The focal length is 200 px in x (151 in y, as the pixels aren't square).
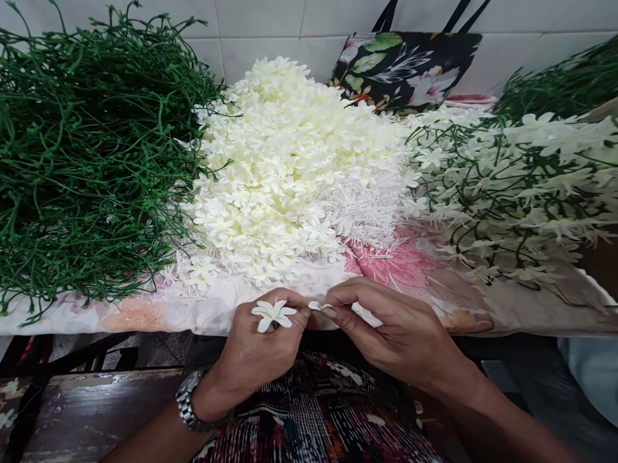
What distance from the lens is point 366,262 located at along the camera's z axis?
0.278 m

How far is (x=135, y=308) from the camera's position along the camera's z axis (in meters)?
0.185

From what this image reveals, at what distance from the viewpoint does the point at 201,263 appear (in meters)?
0.215

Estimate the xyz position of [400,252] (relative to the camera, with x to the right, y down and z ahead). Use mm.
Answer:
(111, 36, 303)

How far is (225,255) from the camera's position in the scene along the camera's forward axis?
220 mm

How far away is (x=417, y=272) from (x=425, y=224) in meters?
0.096

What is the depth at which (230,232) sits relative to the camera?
0.717 ft

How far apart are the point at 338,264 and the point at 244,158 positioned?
0.202 metres

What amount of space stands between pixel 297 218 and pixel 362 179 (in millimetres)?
94

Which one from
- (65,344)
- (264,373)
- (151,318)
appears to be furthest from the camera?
(65,344)

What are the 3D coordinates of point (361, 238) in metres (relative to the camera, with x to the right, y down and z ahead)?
(0.062, 0.012, 0.285)

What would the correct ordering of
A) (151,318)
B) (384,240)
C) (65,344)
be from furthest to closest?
(65,344) → (384,240) → (151,318)

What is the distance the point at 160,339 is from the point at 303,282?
1.000m

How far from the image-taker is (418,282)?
0.284 meters

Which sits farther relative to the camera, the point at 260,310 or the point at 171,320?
the point at 171,320

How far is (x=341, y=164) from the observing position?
0.274 meters

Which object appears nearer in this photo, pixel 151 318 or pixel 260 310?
pixel 260 310

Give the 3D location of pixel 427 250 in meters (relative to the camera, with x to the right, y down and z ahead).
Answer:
(0.145, 0.033, 0.315)

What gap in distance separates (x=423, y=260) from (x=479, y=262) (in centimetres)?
6.7

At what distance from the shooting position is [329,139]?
10.13 inches

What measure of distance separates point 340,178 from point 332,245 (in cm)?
10.4

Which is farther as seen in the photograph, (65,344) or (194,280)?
(65,344)

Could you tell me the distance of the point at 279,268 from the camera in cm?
23.5
